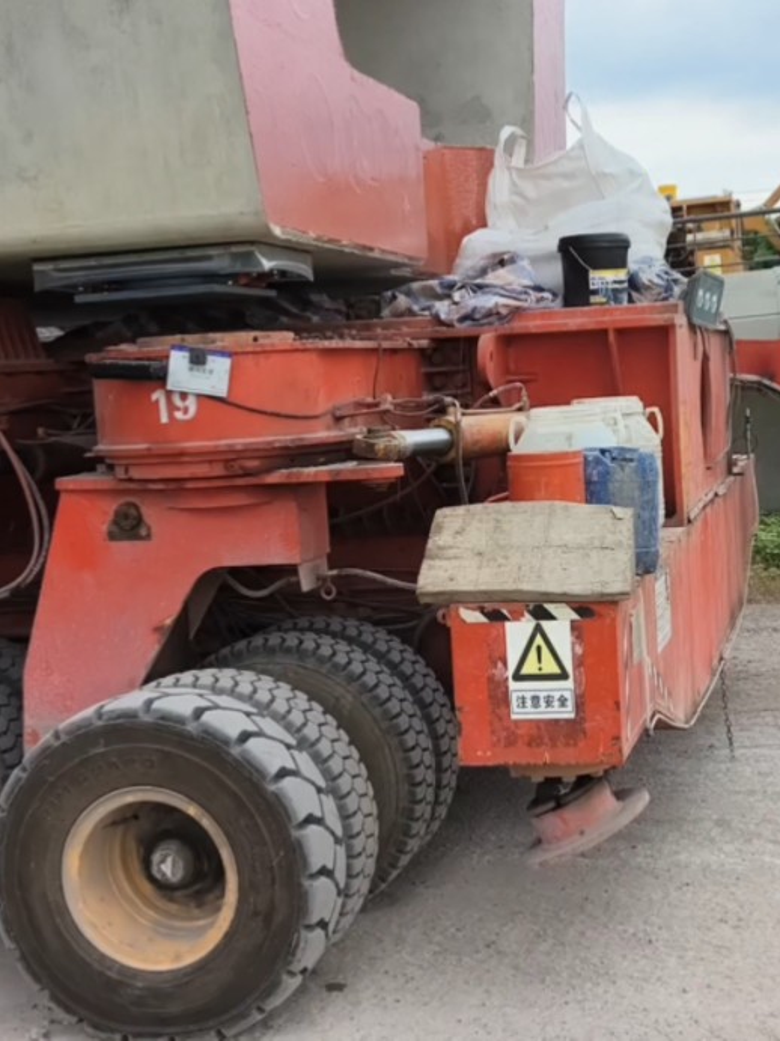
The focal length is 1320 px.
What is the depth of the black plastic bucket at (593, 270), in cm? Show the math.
Edge pixels: (588, 233), (588, 306)
True size ≈ 27.4 cm
Apparent size = 306 - 233 = 73 px
Depth = focal length × true size / apparent size = 1320 × 27.4 / 73 = 495.5 cm
